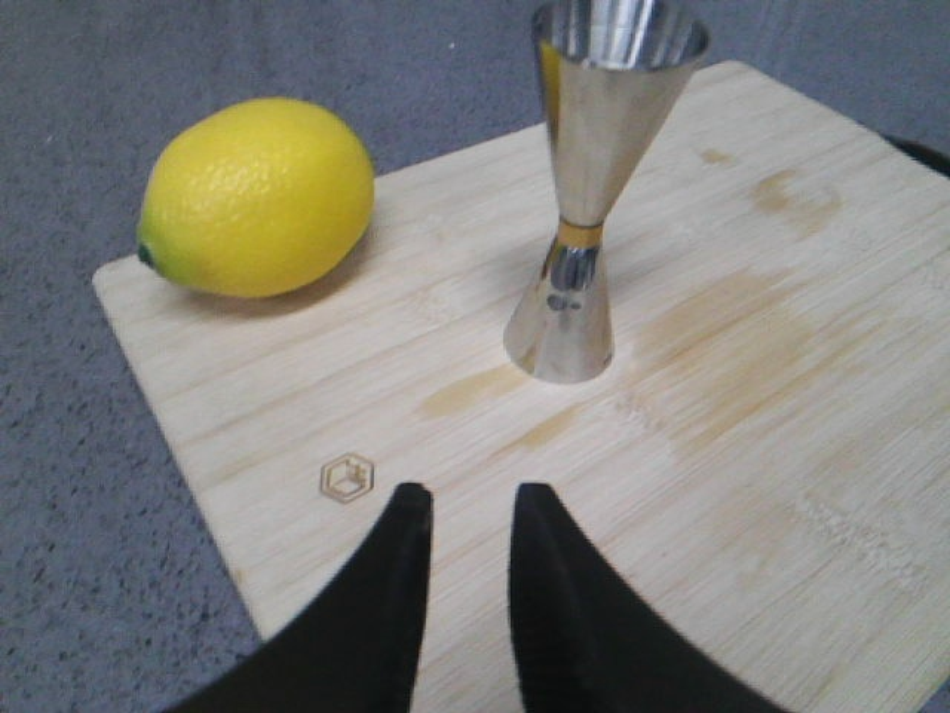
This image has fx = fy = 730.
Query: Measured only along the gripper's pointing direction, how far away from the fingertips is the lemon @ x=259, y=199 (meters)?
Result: 0.141m or so.
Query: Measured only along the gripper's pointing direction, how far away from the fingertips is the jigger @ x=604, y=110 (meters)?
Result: 0.096m or so.
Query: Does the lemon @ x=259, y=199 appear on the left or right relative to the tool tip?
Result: Easy: left.
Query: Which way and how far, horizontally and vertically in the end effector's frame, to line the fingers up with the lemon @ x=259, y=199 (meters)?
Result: Go 0.068m to the left and 0.027m up.
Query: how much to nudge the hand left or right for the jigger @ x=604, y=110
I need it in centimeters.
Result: Should be 3.4cm to the right.
